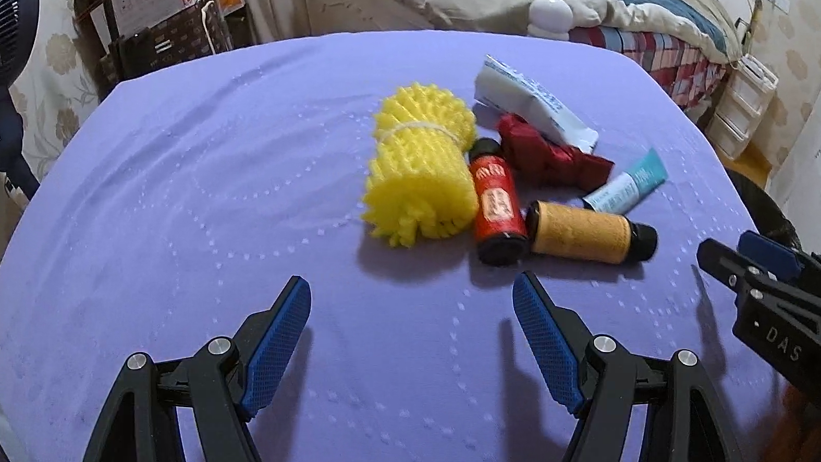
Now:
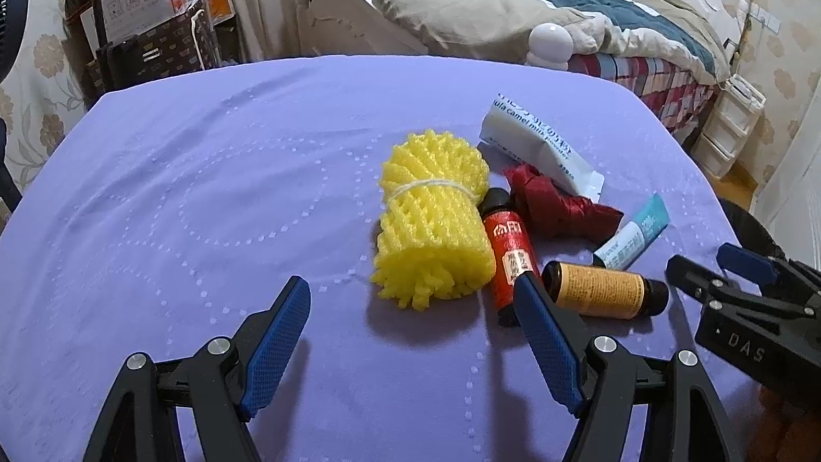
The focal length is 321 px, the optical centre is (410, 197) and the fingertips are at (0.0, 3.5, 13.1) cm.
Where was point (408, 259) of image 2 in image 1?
[391, 191]
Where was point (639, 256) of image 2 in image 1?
[634, 208]
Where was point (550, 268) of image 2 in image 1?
[531, 208]
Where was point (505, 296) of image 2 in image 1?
[483, 231]
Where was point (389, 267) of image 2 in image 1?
[374, 202]
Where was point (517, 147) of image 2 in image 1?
[508, 103]
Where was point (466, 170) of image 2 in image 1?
[450, 116]
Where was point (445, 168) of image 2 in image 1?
[429, 113]
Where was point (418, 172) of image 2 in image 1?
[402, 117]
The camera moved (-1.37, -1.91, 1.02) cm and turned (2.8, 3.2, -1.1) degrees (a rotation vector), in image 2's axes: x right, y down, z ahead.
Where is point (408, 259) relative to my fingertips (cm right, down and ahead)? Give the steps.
Same point in image 1: (391, 191)
Lens distortion: small
Corrected for the turn = (391, 191) rotated by (-2.8, -3.2, 1.1) degrees = (373, 206)
Parallax in y = 206 - 259 = -53 px
Pixels from centre = 206 - 197 = 9 px
Depth = (focal length × move down - pixels from centre × move ahead) / parallax = (321 × (-1.91) - 9 × 1.02) / (-53) = (-613.11 - 9.18) / (-53) = -622.29 / (-53) = 11.7 cm
Right of the camera = (x - centre x) × depth / focal length = (408 - 410) × 11.7 / 321 = -0.1 cm
Down from the camera = (y - centre y) × depth / focal length = (259 - 197) × 11.7 / 321 = 2.3 cm
From the fingertips = (right, down, depth) - fingertips = (-0.1, 2.3, 11.7) - (0.0, 3.5, 13.1) = (-0.1, -1.2, -1.4) cm
Between the fingers? maybe
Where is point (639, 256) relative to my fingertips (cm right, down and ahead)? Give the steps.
Same point in image 1: (634, 208)
Lens distortion: too large to triangulate
Estimated depth ≈ 15.4 cm
Right of the camera ≈ 13.8 cm
Down from the camera ≈ 3.6 cm
From the fingertips = (right, down, depth) - fingertips = (13.8, 3.6, 15.4) - (0.0, 3.5, 13.1) = (13.8, 0.1, 2.3) cm
Between the fingers? no
